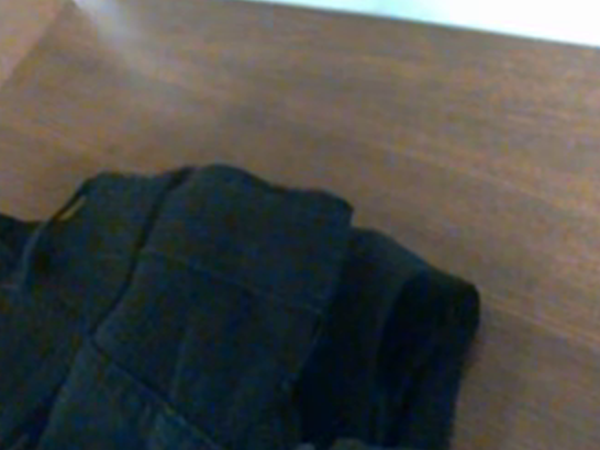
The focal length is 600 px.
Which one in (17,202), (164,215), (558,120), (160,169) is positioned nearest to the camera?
(164,215)

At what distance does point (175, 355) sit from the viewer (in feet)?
0.619

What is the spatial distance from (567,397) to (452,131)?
0.464 feet

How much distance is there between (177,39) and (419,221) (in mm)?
243

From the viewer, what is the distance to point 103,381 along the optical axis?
0.622 ft

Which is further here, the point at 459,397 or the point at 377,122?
the point at 377,122

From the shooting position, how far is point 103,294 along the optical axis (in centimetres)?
22.2

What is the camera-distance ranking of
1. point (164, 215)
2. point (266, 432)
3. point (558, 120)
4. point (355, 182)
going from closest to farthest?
point (266, 432) → point (164, 215) → point (558, 120) → point (355, 182)

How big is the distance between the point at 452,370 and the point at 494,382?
0.058 ft

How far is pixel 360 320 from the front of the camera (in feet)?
0.673

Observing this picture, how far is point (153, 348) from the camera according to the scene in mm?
191

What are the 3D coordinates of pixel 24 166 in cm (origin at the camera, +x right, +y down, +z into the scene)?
(-19.0, -4.0, 42.7)

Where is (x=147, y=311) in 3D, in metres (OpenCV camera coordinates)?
(-0.050, 0.029, 0.199)

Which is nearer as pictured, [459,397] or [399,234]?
[459,397]

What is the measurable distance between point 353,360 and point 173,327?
2.42 inches

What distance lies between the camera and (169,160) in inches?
14.58

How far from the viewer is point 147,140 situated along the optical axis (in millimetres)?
388

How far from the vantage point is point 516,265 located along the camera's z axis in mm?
250

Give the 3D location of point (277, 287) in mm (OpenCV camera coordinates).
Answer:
(-7, 21, 198)

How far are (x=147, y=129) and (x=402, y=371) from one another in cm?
25.0

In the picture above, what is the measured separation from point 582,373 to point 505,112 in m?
0.134

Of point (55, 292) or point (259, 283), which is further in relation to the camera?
point (55, 292)

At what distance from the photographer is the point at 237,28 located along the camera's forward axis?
40.9cm
